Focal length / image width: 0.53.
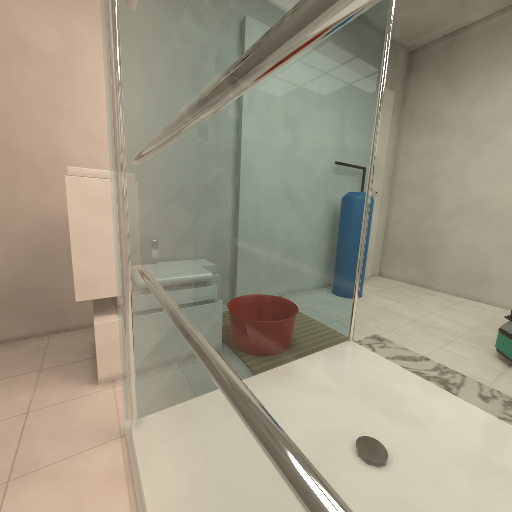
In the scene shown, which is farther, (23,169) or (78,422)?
(23,169)

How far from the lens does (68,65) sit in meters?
1.40

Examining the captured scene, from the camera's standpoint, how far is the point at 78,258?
3.501 ft

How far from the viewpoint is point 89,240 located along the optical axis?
3.533ft

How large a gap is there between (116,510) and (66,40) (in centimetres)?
208.5

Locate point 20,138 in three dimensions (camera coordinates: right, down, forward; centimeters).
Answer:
(-124.8, -62.3, 135.1)

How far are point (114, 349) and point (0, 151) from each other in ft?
3.90

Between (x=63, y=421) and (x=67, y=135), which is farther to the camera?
(x=67, y=135)

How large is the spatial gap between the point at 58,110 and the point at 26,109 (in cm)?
13.9

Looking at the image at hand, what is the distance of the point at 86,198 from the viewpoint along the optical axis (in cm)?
104.5

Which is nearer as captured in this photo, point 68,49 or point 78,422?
point 78,422

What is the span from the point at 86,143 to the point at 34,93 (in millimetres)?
303

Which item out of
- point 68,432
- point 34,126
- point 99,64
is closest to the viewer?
point 68,432

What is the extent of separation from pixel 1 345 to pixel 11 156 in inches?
41.20

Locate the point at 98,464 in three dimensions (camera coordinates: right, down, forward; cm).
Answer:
(-50.4, 66.7, 81.6)

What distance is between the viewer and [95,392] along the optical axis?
1.12m

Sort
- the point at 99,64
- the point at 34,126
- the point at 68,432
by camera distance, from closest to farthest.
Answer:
the point at 68,432 → the point at 34,126 → the point at 99,64

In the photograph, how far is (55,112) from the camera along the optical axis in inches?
55.40

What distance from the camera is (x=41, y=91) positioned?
4.469 feet

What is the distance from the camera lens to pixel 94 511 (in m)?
0.69

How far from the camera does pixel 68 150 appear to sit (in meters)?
1.47

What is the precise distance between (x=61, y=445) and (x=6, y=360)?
2.514ft

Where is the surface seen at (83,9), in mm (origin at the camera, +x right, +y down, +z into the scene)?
(-943, -1348, 1394)
